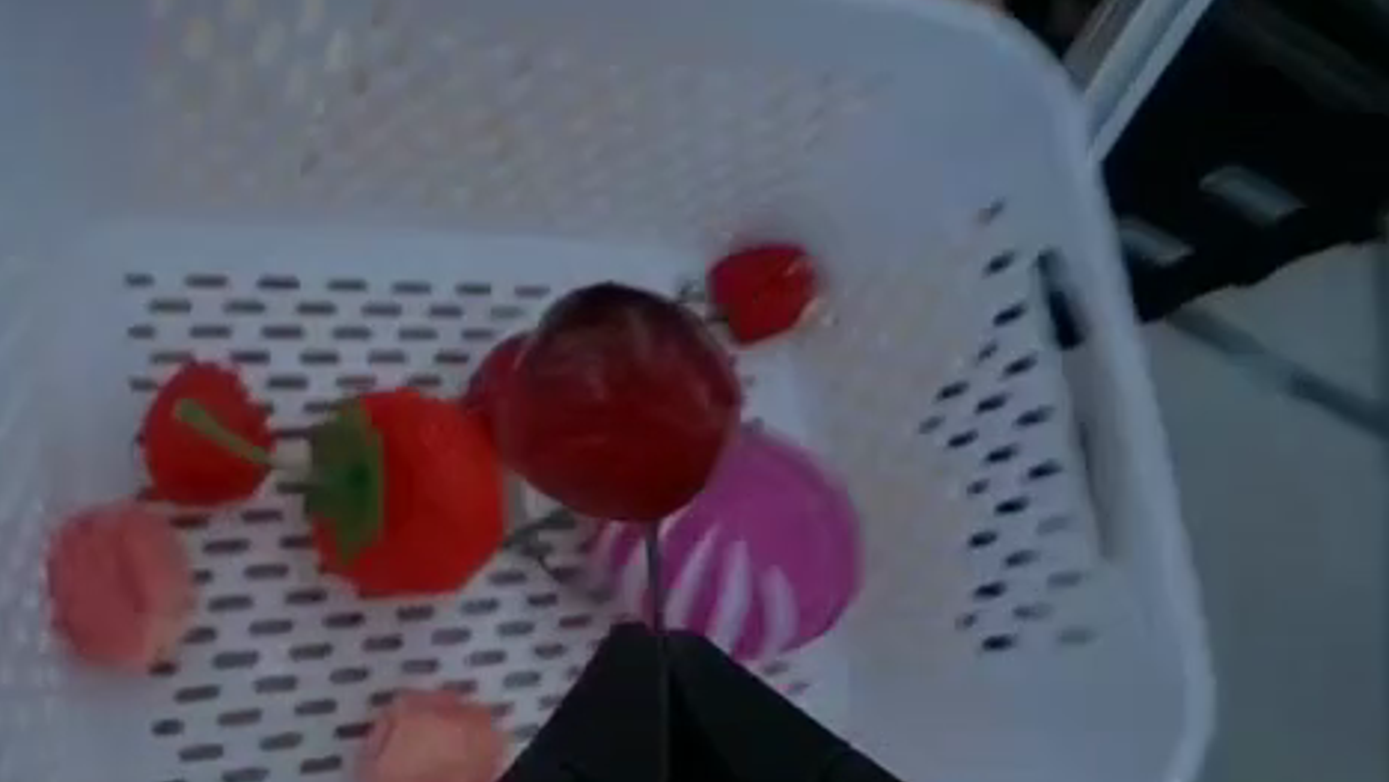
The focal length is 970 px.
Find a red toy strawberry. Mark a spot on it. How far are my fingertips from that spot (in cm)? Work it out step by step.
Where the fingertips would meet: at (657, 682), depth ≈ 11.0 cm
Red toy strawberry: at (209, 474), depth ≈ 17.8 cm
Ahead = object depth - fingertip depth = 17.8 - 11.0 = 6.8 cm
Right of the fingertips ≈ -7.7 cm
Down from the fingertips ≈ -2.7 cm
Total distance = √(ahead² + right² + down²) = √(6.8² + (-7.7)² + (-2.7)²) = 10.6 cm
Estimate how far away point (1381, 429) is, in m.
1.760
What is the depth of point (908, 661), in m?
0.221
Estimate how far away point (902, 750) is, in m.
0.218
